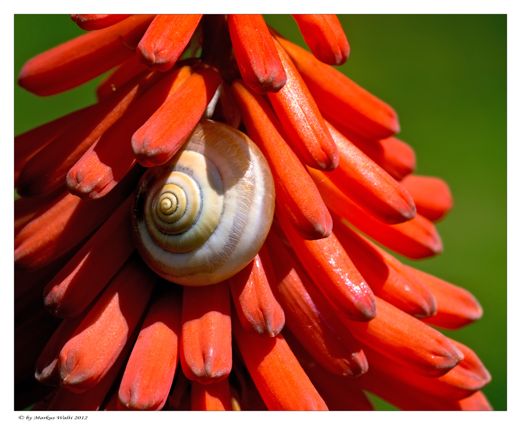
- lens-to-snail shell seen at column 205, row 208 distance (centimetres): 7.2
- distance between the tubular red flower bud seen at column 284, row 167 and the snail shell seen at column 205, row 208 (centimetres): 0.9
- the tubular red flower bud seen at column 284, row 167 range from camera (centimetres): 7.5
